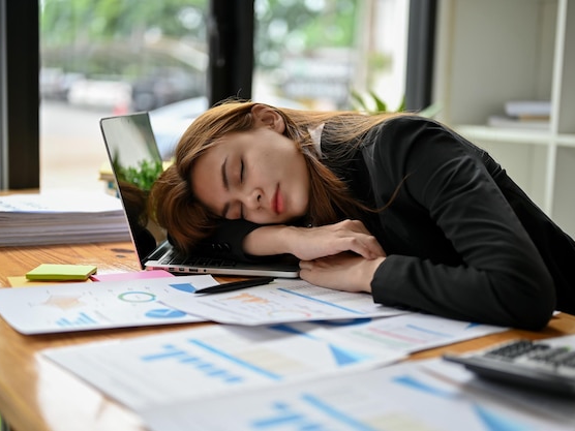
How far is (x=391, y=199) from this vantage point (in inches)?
45.4

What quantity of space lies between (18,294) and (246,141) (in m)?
0.45

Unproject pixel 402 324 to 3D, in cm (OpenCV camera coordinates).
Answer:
(14, 13, 93)

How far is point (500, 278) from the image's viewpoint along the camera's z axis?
93 centimetres

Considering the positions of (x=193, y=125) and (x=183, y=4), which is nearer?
(x=193, y=125)

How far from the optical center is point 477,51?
104 inches

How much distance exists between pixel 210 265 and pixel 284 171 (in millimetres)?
199

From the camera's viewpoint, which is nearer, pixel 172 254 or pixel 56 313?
pixel 56 313

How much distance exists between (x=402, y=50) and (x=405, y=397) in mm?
2289

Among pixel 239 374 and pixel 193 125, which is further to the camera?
pixel 193 125

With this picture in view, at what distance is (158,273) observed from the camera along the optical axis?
1.20 meters

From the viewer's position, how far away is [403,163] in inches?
44.3

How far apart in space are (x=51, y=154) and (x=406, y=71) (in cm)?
132

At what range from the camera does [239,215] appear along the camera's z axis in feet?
4.39

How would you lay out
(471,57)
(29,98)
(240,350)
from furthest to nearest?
(471,57) > (29,98) > (240,350)

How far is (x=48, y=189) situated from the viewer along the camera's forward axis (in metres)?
1.92

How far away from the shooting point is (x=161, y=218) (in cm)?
139

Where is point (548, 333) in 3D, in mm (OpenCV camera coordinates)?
(313, 142, 917)

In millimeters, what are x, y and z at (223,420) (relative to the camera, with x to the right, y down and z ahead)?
(-52, 166, 618)

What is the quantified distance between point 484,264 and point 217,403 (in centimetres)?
44

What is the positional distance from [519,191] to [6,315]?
832 mm

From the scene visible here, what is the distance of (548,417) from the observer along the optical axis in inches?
25.2

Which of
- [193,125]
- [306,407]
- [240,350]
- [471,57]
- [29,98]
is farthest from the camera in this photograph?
[471,57]
